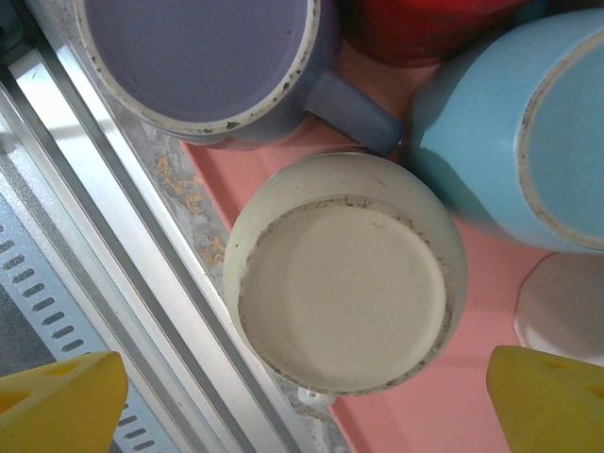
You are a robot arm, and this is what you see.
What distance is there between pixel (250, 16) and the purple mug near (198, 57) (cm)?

Around 1.9 centimetres

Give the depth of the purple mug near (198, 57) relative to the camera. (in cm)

Around 11.0 centimetres

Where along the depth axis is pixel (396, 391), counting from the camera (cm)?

Around 22.6 centimetres

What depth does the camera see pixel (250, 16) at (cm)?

Around 10.6 centimetres

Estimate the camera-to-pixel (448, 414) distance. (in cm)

Around 22.6 centimetres

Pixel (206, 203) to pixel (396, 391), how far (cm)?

Around 16.2 centimetres

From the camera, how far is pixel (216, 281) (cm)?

Around 22.2 centimetres

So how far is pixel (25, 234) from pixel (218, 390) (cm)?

Around 15.7 centimetres

